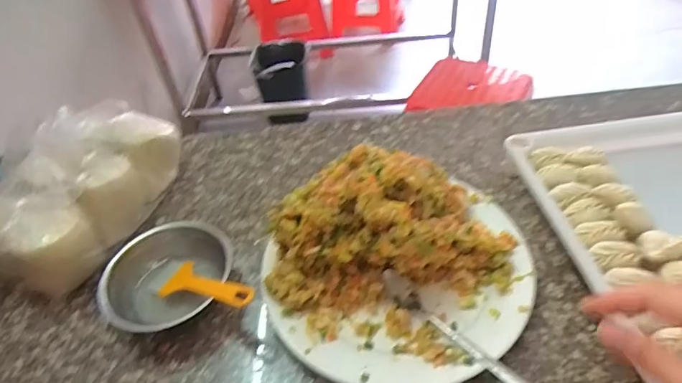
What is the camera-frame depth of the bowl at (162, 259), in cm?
43.8
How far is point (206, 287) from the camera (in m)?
0.415
